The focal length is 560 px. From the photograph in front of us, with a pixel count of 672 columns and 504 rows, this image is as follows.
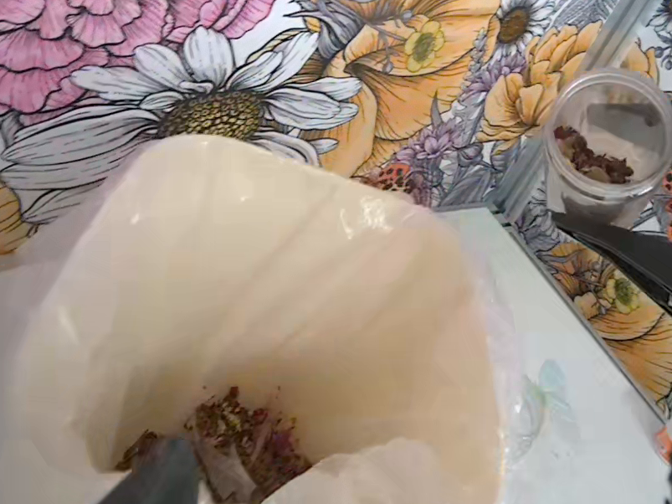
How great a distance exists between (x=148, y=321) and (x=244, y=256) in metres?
0.07

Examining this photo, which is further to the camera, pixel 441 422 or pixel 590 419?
pixel 590 419

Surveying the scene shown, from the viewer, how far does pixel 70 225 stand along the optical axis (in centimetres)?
28.3

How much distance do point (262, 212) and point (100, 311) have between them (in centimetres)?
12.2

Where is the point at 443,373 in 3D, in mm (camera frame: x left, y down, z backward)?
(-63, 63, -331)

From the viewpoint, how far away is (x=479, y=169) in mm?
899

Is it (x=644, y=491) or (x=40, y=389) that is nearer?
(x=40, y=389)

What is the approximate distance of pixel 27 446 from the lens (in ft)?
0.69

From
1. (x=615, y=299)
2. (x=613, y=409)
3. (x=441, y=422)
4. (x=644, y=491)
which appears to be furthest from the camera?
(x=615, y=299)

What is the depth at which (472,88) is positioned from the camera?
29.35 inches

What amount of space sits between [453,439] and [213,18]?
0.40 metres

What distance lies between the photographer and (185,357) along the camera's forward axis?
439 millimetres

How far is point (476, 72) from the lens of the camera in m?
0.72

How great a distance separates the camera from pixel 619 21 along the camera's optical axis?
76.2 cm

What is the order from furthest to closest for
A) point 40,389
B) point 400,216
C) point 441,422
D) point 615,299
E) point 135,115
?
point 615,299, point 135,115, point 400,216, point 441,422, point 40,389

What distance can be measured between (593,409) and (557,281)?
28.1 centimetres

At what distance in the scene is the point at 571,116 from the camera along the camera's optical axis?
0.824ft

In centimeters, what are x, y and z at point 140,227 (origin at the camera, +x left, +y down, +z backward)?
(9.9, -1.5, -32.2)

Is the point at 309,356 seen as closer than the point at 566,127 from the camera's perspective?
No

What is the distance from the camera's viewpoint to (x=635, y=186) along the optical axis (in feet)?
0.76

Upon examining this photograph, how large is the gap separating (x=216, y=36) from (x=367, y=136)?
0.812ft

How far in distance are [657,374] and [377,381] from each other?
0.62m

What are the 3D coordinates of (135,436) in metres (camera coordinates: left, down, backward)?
(0.136, 0.117, -0.465)
